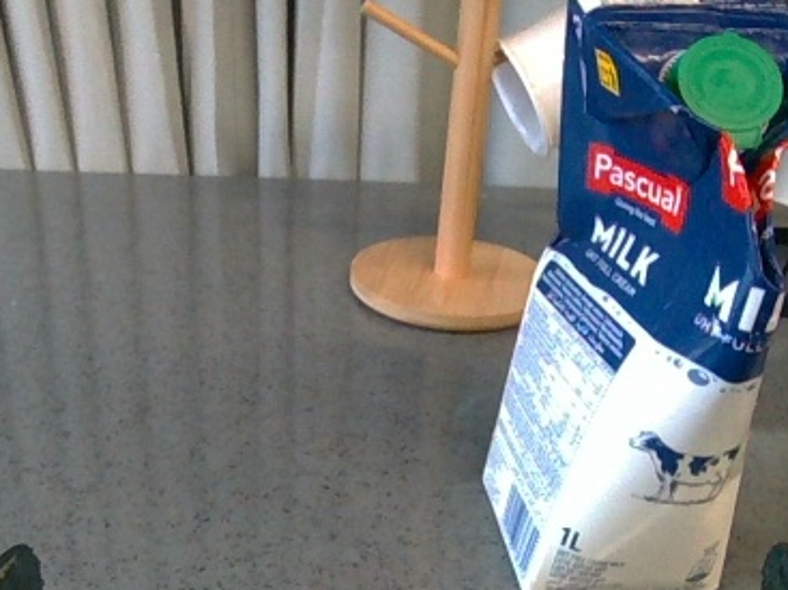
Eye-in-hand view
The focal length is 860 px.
Using the gripper's own axes, the move from the fingertips to the green cap is 0.106 metres to the right, 0.024 metres up and 0.165 metres forward.
With the gripper as reference, the wooden mug tree at pixel (447, 279) sits to the right.
The forward distance from the fingertips along the tool axis to the wooden mug tree at pixel (447, 279) is 0.411 metres.
